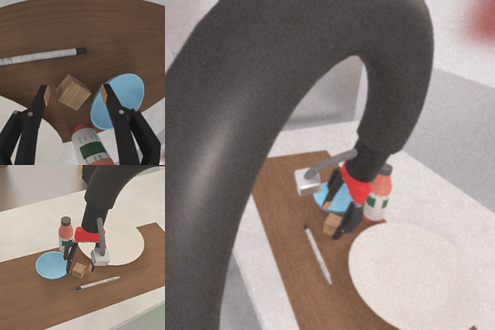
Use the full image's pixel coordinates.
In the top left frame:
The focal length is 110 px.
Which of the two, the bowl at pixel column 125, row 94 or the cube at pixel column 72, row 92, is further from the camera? the bowl
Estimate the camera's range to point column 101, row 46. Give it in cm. 15.2 cm
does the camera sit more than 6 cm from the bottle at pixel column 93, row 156 yes
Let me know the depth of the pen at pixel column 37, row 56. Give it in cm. 12.3 cm
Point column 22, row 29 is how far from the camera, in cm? 11.1 cm
